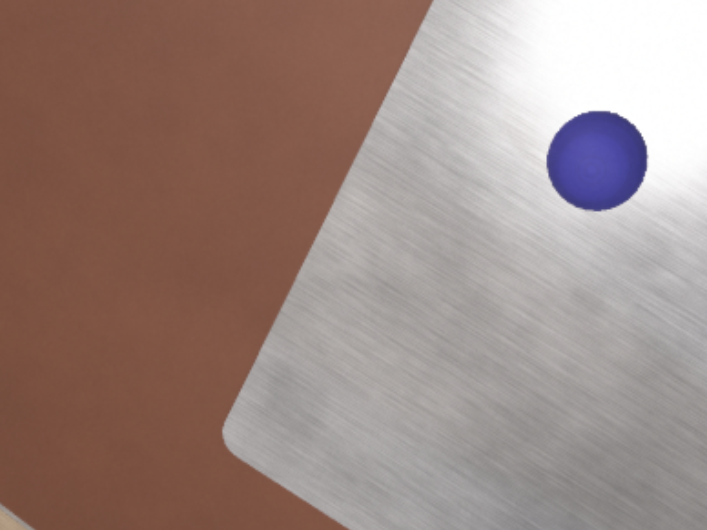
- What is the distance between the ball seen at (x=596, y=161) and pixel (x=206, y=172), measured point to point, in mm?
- Best guess: 198 millimetres.
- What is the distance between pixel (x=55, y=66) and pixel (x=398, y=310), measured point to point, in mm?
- Best guess: 209 millimetres.
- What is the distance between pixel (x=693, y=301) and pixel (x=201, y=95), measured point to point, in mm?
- Best guess: 247 millimetres.
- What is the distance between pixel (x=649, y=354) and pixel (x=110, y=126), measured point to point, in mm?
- Best guess: 285 millimetres.
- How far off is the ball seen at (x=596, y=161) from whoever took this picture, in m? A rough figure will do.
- 0.35 metres.
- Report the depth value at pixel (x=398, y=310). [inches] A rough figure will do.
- About 17 inches from the camera.
